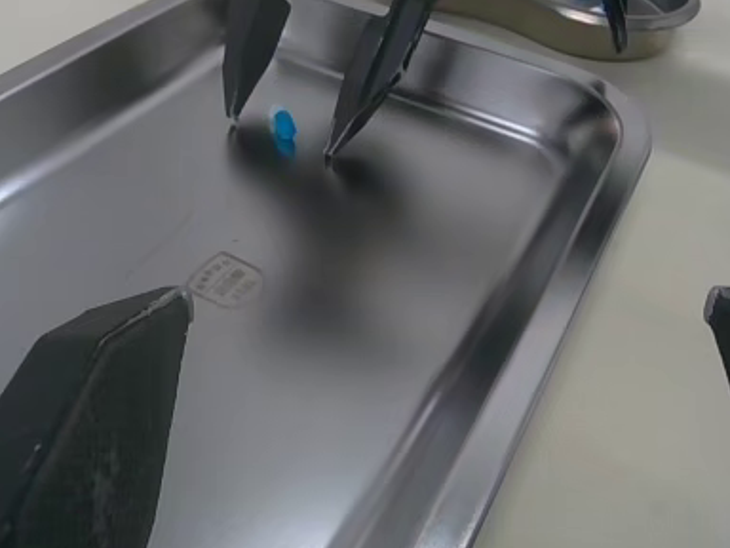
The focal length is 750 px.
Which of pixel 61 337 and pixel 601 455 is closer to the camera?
pixel 61 337

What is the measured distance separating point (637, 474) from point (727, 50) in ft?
0.905

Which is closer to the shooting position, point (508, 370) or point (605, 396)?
point (508, 370)

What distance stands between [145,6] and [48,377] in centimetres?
26.7

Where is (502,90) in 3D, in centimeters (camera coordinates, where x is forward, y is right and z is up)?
(30.6, 5.8, 7.6)

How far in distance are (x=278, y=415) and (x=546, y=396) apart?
7.4 cm

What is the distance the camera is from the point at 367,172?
0.274m

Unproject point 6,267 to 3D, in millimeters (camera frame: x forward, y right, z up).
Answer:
(228, -108, 2)

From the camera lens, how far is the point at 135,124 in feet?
0.944

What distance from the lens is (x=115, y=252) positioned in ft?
0.774

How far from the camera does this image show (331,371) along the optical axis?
0.206 metres

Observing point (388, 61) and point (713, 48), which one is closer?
point (388, 61)

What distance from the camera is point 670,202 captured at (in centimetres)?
27.8

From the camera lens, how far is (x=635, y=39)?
1.121ft

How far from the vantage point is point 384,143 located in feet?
0.945

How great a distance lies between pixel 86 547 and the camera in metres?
0.068

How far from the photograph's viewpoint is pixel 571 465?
19.3 centimetres

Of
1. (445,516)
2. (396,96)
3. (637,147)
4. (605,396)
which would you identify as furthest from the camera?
(396,96)

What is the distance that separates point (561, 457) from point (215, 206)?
0.138 metres

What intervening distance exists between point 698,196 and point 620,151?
0.051 m

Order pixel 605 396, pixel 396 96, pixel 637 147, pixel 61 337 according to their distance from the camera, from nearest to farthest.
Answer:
pixel 61 337
pixel 605 396
pixel 637 147
pixel 396 96

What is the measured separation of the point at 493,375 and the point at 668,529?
0.189 ft

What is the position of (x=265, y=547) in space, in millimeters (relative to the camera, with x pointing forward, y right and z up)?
(169, -22, -61)
